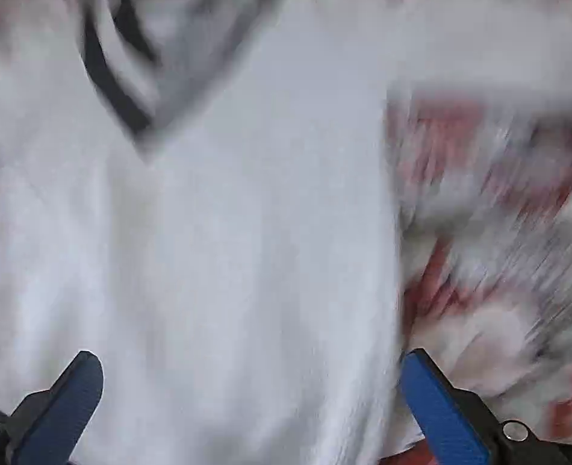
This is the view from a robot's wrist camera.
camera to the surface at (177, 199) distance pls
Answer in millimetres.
Its depth is about 242 millimetres.
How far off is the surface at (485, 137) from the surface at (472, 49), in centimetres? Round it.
I'd say 8 centimetres.
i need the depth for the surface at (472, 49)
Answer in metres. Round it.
It's 0.23 metres away.
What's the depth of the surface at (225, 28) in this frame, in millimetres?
It's 270 millimetres away.
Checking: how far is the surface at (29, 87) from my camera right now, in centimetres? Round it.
Estimated at 29 centimetres.
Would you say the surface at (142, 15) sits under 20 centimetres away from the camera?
no
